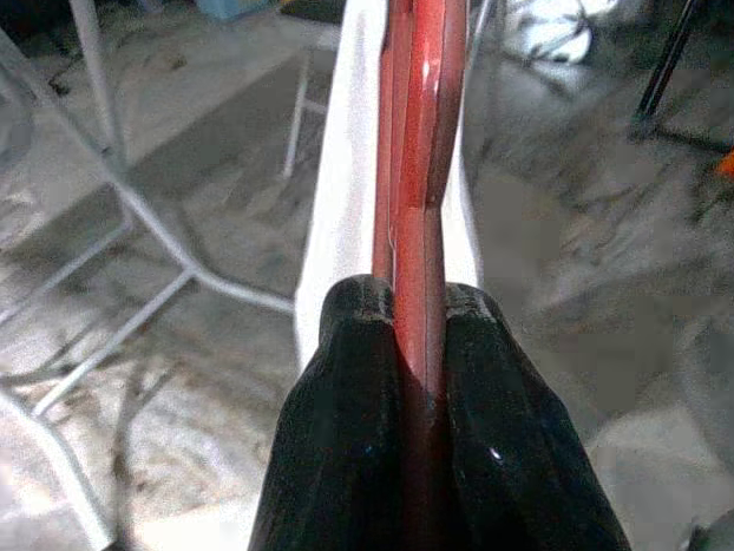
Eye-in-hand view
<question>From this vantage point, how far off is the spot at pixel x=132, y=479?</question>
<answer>31.1 in</answer>
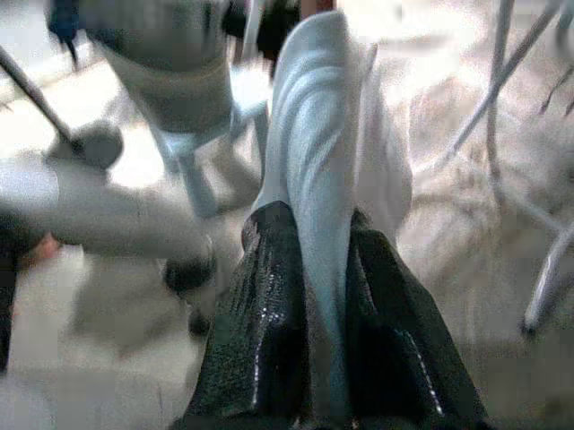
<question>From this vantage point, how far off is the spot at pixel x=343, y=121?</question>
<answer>3.1 in</answer>
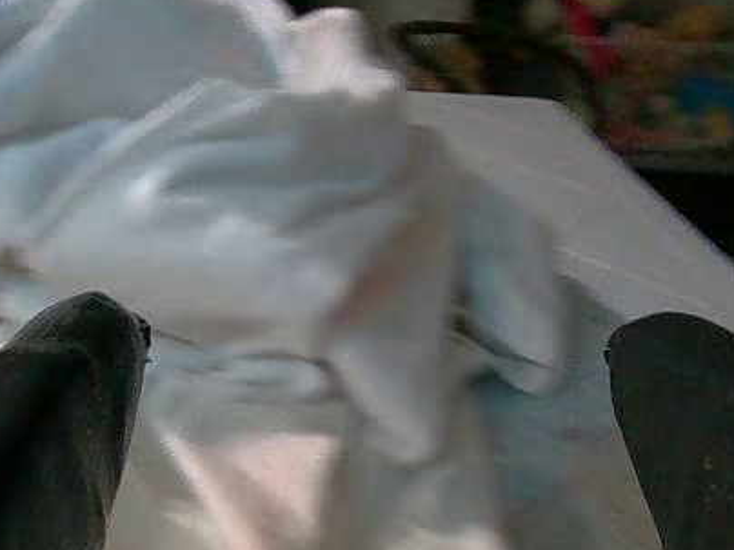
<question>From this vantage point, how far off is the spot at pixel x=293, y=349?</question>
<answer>7.6 in</answer>
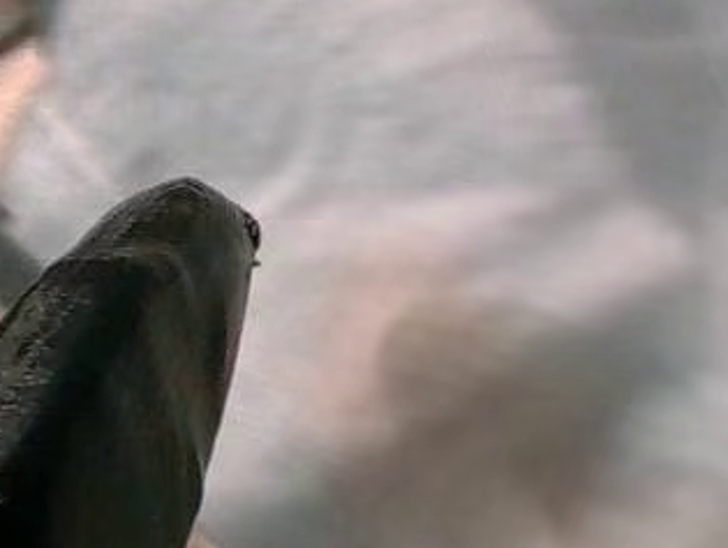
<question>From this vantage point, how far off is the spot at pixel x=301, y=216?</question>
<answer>5.7 in</answer>
